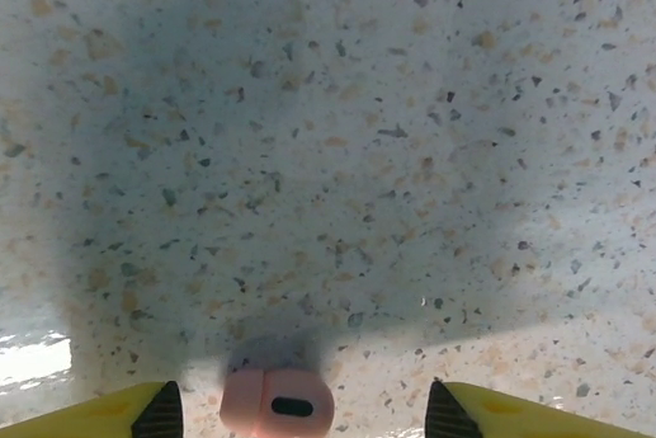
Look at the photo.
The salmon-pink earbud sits 4mm from the gripper's fingertips.
